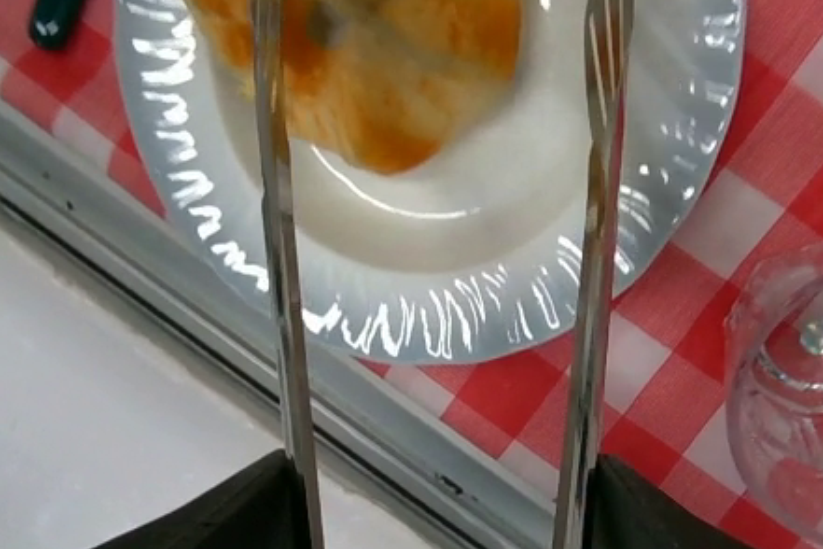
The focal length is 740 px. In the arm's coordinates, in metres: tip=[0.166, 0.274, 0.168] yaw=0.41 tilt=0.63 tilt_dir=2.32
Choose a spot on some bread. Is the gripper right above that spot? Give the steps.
Bread: pixel (400, 19)
Going straight down, the gripper lands at: (535, 338)
Offset right in the picture ≈ -0.038 m
Offset up in the picture ≈ 0.100 m
Picture right, in the arm's axes = (cos(yaw), sin(yaw)) = (cos(0.41), sin(0.41)) = (0.917, 0.399)
Picture up, in the arm's axes = (-sin(yaw), cos(yaw)) = (-0.399, 0.917)
Move = offset right * picture right + offset up * picture up = -0.038 * (0.917, 0.399) + 0.100 * (-0.399, 0.917) = (-0.075, 0.077) m
New position = tip + move = (0.166, 0.274) + (-0.075, 0.077) = (0.091, 0.351) m
Length of the move = sqrt((-0.075)^2 + 0.077^2) = 0.107 m
Lined up (within 0.02 m)? 0.107 >= 0.02, so no
